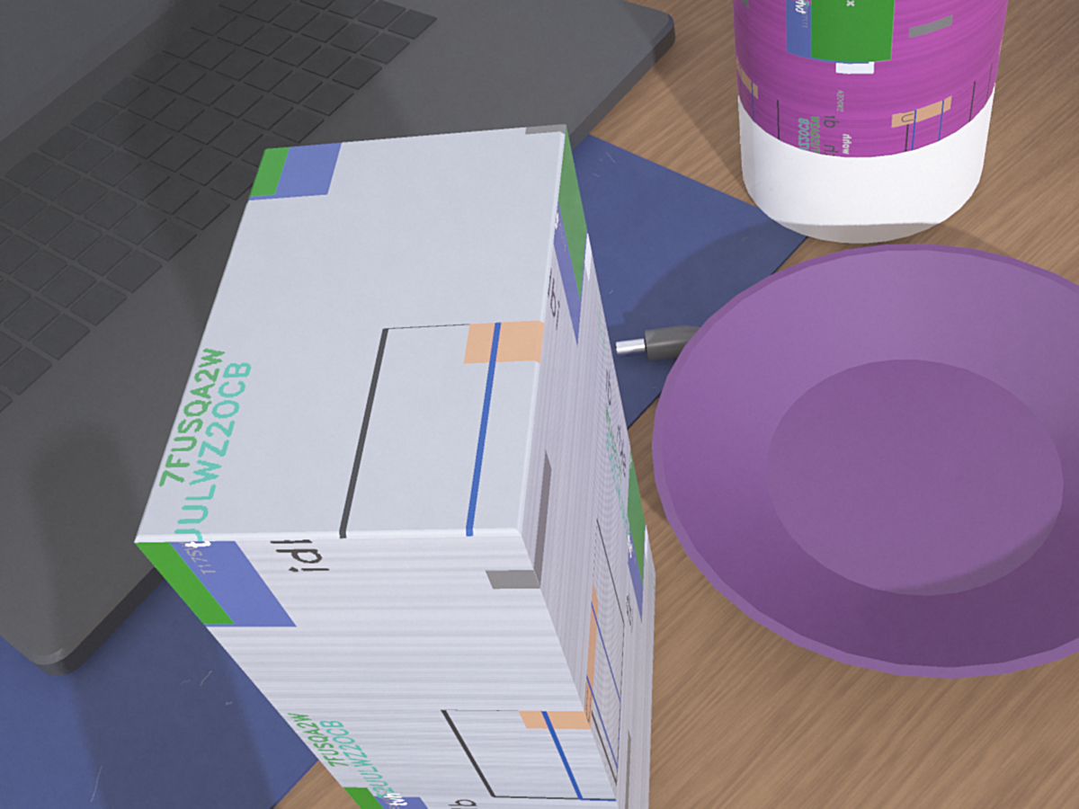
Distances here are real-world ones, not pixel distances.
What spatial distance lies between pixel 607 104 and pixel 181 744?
0.293m

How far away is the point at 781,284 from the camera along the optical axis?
395mm

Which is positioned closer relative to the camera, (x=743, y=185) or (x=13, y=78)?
(x=743, y=185)

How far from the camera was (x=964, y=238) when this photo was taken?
1.386 ft

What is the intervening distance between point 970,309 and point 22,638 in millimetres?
318

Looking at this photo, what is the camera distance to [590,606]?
23.3cm

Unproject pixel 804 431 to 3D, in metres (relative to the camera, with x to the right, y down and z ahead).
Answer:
(0.084, 0.009, 0.380)

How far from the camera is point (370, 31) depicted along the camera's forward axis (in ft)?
1.769

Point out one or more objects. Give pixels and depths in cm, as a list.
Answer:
- plate (887, 458): 36.8 cm

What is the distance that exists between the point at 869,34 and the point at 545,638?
240mm

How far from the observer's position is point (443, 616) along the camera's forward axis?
0.194 m

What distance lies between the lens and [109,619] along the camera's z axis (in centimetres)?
37.6

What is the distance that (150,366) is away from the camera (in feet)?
1.428

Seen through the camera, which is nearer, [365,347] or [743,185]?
[365,347]

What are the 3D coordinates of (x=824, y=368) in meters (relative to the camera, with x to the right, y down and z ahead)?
(0.093, -0.012, 0.392)

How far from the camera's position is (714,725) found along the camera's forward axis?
331mm

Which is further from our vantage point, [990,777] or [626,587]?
[990,777]

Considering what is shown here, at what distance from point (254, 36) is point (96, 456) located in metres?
0.237
